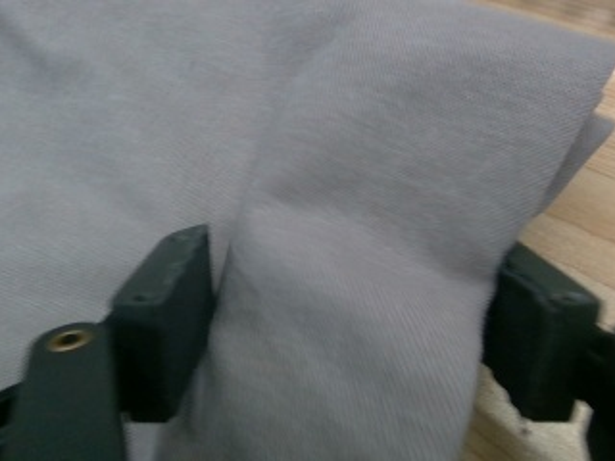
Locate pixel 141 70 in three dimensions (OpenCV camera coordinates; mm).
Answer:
(-53, -51, 131)

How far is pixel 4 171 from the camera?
0.117 meters

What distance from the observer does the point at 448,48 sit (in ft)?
0.270

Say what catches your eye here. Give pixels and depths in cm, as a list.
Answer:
- cloth [354, 193]: 8.3 cm

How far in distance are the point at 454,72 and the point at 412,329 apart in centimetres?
5.0

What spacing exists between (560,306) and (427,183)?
0.030 m

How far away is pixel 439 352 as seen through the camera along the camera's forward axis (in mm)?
67

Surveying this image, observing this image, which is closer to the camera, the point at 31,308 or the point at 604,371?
the point at 604,371

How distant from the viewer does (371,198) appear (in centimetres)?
8.2

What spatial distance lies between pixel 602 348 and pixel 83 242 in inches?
4.22

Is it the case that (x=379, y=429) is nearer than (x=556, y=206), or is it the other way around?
(x=379, y=429)

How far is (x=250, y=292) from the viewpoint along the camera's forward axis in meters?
0.081

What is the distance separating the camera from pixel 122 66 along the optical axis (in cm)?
13.3

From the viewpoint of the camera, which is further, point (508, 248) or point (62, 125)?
point (62, 125)

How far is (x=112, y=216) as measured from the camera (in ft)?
0.343

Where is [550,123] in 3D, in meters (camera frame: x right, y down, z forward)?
(0.044, -0.019, 0.076)

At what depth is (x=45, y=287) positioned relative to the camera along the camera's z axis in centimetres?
9.7

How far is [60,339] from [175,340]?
0.017m
